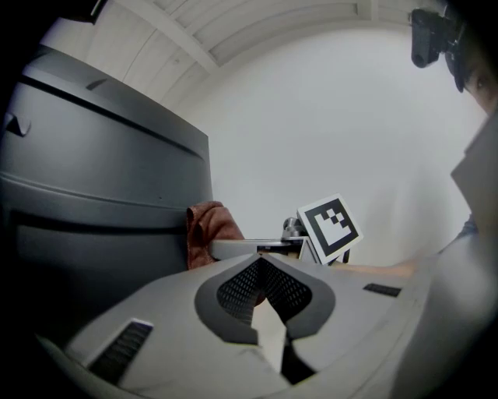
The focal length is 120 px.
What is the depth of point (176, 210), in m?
0.14
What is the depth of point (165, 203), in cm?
13.0
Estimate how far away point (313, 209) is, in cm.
12.7
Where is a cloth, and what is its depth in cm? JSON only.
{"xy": [207, 231], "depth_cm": 15.5}
